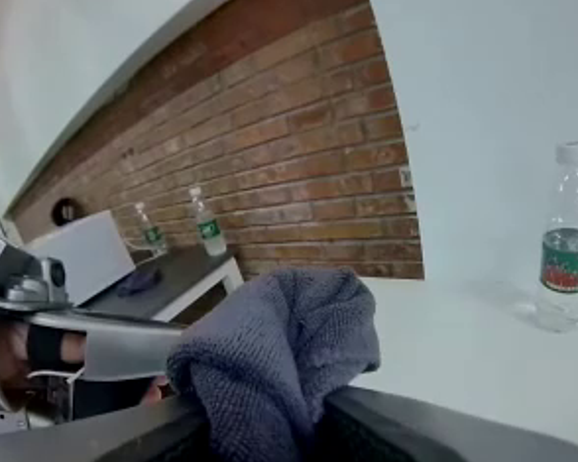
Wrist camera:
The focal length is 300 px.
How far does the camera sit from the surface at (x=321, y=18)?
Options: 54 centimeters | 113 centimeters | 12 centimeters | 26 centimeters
54 centimeters
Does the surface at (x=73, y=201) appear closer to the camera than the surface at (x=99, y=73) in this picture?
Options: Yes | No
No
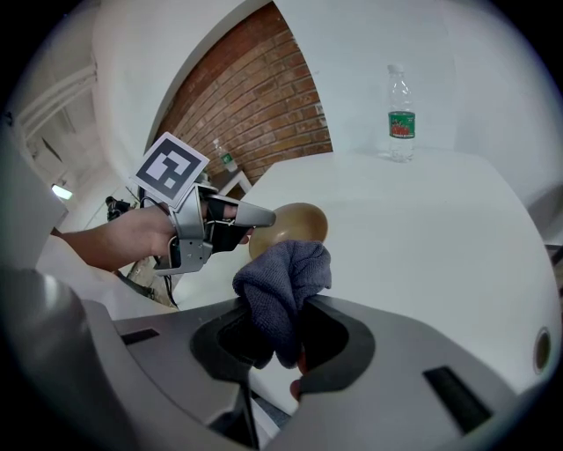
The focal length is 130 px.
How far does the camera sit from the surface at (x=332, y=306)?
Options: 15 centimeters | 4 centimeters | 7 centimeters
7 centimeters
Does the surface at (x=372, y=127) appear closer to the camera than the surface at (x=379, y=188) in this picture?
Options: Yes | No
No
